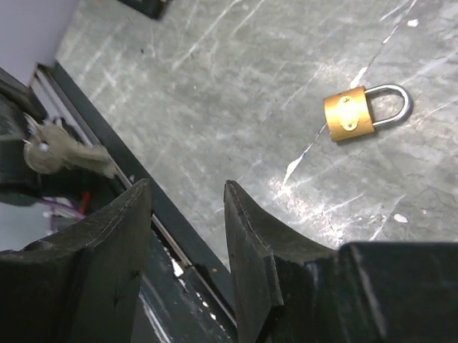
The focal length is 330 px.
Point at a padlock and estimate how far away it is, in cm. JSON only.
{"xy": [348, 117], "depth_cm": 24.5}
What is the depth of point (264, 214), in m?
0.10
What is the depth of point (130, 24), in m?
0.47
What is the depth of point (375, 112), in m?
0.24
